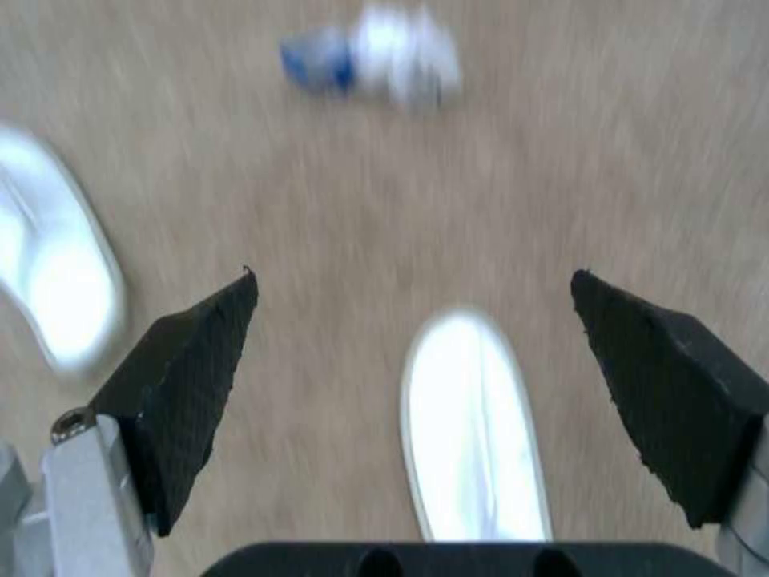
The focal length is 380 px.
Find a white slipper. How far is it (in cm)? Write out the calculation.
Pixel: (469, 437)
Endpoints: (402, 442), (531, 420)
Apparent span = sqrt((531 - 402)^2 + (442 - 420)^2) = 131 px
True span: about 11.7 cm
Depth = focal length * true span / apparent span = 380 * 11.7 / 131 = 33.9 cm
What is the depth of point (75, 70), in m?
0.495
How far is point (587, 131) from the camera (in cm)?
44.2
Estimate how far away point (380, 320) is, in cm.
38.1
